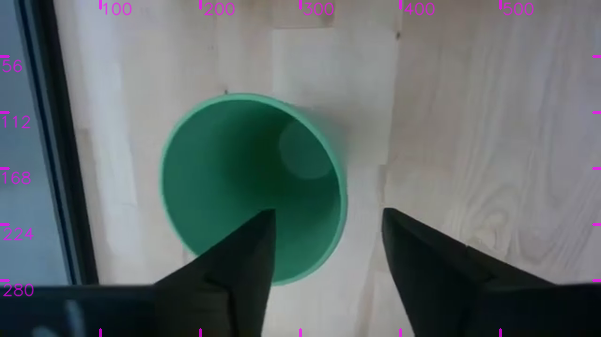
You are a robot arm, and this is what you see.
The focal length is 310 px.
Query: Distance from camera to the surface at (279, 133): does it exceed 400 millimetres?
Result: nope
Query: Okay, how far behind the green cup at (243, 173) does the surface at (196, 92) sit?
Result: around 66 millimetres
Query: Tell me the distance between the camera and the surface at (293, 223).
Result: around 180 millimetres
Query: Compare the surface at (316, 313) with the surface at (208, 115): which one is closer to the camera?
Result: the surface at (208, 115)
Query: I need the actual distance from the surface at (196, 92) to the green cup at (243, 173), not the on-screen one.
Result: around 107 millimetres
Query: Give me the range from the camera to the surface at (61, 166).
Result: around 292 millimetres
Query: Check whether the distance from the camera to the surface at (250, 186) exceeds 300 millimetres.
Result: nope
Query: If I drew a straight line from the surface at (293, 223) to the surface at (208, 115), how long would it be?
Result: around 83 millimetres
